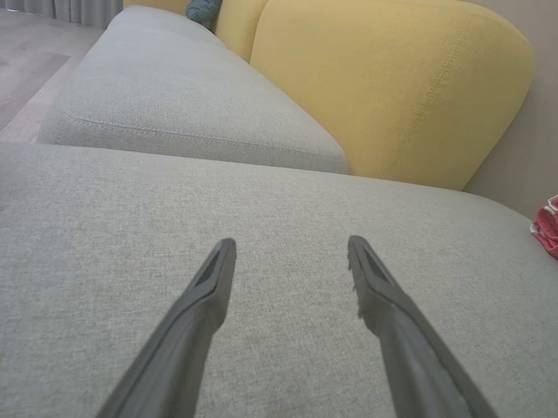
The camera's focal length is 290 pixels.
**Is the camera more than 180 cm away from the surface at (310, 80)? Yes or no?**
no

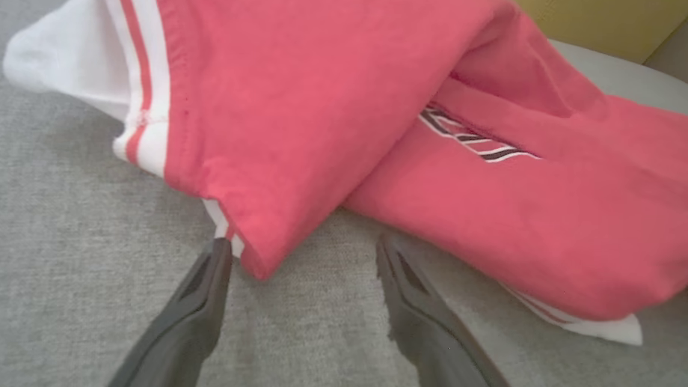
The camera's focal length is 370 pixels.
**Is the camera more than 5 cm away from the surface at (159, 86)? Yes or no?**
yes

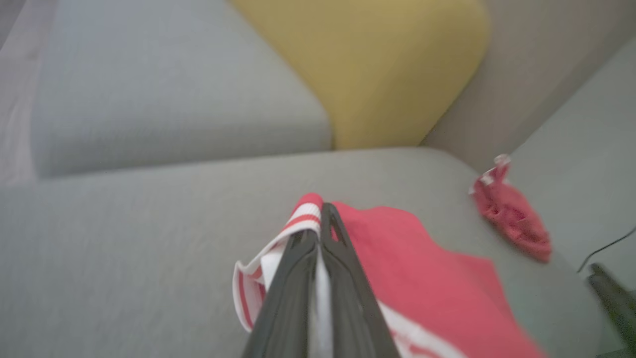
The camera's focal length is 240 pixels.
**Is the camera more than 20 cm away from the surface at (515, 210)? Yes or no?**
yes

